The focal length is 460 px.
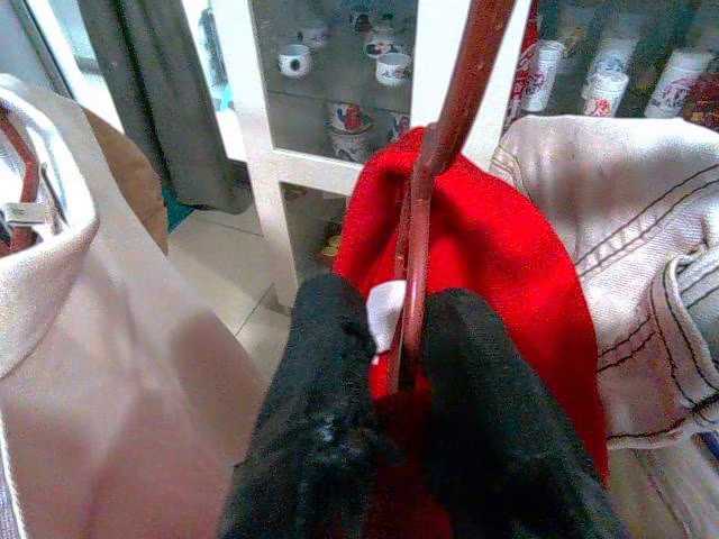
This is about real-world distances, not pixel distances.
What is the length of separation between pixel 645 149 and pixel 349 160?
767 mm

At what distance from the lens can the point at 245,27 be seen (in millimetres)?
641

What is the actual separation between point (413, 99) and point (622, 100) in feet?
0.951

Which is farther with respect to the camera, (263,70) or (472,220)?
(263,70)

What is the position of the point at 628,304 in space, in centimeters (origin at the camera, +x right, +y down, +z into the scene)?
(8.1, 1.2, 13.7)

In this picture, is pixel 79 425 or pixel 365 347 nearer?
pixel 365 347

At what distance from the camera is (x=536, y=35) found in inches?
22.32

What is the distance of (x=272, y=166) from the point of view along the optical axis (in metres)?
0.786

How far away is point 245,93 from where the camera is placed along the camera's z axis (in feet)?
2.326

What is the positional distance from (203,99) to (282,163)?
0.451 metres

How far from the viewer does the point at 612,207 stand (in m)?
0.151

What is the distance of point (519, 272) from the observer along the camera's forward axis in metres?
0.135

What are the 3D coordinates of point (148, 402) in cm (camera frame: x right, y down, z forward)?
(-12.3, 8.1, 26.4)

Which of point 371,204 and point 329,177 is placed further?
point 329,177

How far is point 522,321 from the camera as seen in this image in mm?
131

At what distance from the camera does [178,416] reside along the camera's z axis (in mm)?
282
